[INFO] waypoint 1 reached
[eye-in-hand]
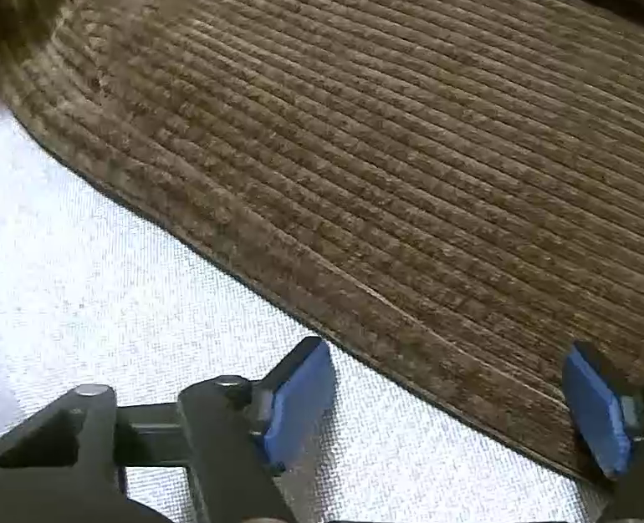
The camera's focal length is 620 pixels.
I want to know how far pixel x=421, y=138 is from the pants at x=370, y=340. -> Approximately 71 millimeters.
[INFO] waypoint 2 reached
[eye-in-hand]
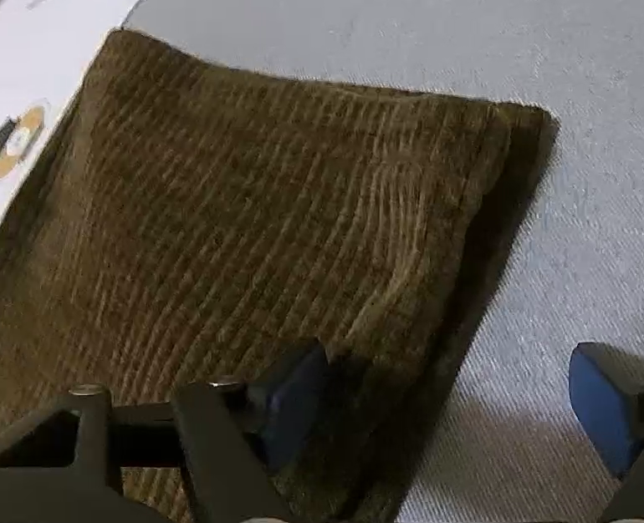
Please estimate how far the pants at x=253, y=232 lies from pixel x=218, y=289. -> Approximately 23 millimeters.
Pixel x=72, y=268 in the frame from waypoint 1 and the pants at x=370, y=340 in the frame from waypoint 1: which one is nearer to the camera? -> The pants at x=370, y=340 in the frame from waypoint 1.
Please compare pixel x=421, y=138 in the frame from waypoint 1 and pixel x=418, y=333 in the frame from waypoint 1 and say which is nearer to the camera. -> Pixel x=418, y=333 in the frame from waypoint 1.
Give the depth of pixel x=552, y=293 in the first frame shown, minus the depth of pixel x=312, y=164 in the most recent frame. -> -43 millimeters.
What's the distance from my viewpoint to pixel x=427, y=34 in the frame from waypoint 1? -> Approximately 222 millimeters.
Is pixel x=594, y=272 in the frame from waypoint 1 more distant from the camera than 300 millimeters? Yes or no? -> No.
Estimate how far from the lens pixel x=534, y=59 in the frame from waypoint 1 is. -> Approximately 210 millimeters.
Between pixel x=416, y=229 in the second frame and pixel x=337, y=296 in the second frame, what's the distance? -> Approximately 32 millimeters.
